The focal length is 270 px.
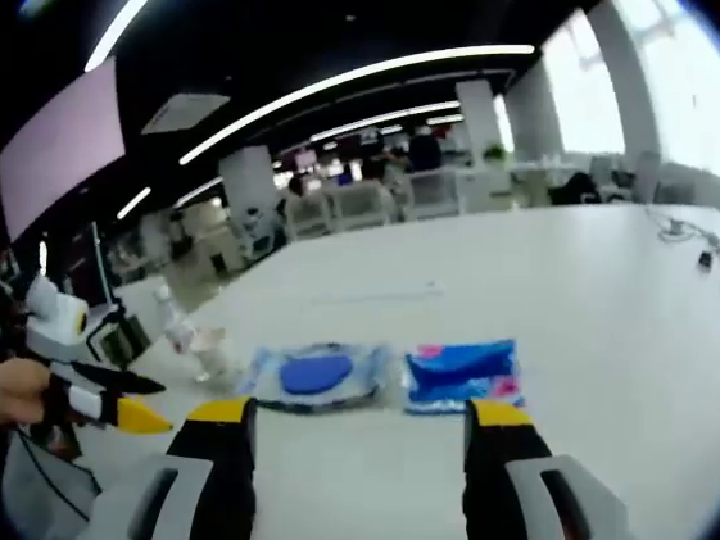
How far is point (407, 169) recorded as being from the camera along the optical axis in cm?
231.7

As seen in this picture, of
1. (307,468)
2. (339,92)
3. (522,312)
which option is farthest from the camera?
(339,92)

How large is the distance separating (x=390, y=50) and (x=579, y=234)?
3.712 m

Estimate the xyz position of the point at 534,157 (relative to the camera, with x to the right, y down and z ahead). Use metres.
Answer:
(3.258, -2.150, 4.016)

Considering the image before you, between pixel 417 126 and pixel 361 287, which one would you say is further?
pixel 417 126

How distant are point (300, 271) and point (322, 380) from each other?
53.5 centimetres

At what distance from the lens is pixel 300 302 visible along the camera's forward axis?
23.90 inches

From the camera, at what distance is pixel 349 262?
2.589 ft

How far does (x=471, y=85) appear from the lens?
4226 millimetres

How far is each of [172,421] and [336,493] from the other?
297 millimetres

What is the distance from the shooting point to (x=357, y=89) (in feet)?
14.163

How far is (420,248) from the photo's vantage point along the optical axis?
0.751m

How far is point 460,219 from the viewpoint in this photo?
3.059 ft

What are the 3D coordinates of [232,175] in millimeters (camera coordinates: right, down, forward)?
(-2567, -1961, 4879)

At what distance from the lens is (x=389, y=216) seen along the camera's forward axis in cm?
244.8

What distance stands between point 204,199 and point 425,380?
19.373 ft

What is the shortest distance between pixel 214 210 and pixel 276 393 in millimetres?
5629

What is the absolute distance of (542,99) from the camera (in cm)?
308.5

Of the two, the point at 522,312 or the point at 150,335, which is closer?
the point at 522,312

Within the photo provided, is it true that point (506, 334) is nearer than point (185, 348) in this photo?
Yes

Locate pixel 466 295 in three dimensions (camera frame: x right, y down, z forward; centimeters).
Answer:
(18.8, 4.4, 45.3)

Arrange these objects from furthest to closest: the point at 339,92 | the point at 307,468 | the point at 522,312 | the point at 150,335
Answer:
the point at 339,92 > the point at 150,335 > the point at 522,312 > the point at 307,468

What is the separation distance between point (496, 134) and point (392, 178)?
3.593 metres
